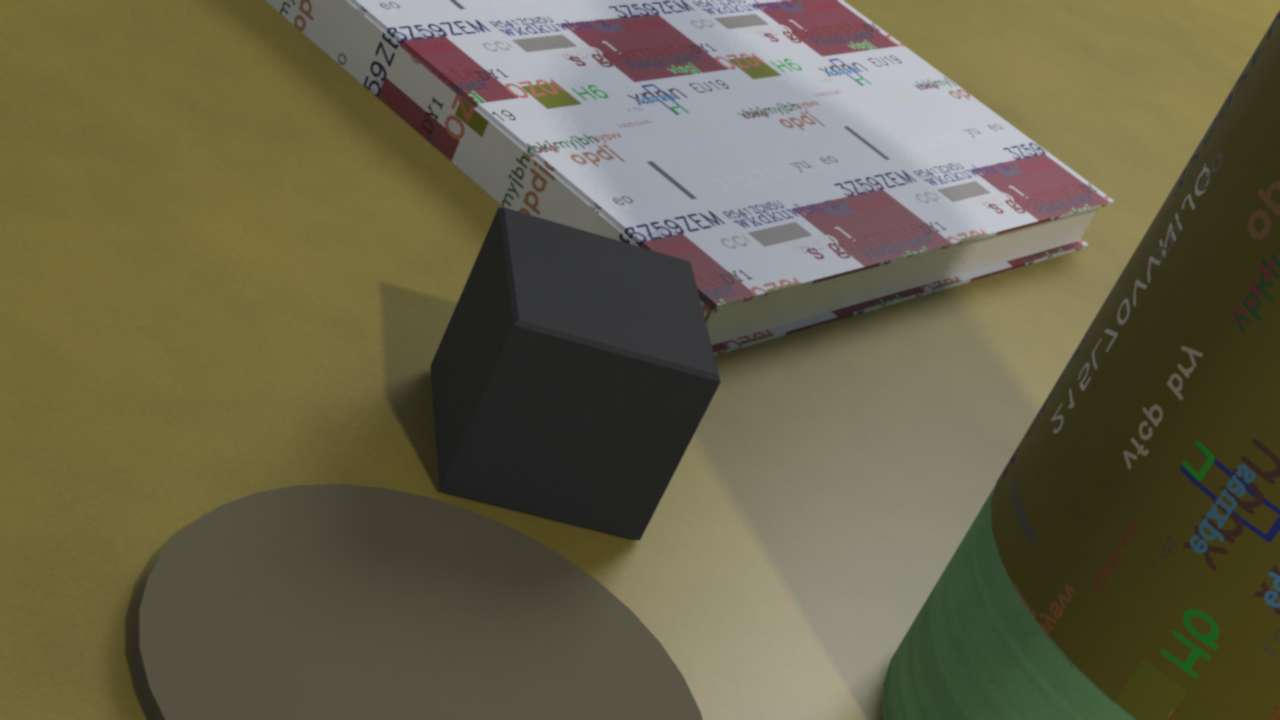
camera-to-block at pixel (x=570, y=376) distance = 37.7 centimetres
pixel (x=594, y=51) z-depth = 52.1 centimetres
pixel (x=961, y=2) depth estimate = 68.8 centimetres
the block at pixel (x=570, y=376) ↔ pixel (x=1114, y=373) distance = 8.7 centimetres
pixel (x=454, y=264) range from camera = 45.0 centimetres
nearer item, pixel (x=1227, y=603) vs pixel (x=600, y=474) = Pixel (x=1227, y=603)
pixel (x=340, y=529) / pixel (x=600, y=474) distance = 4.8 centimetres
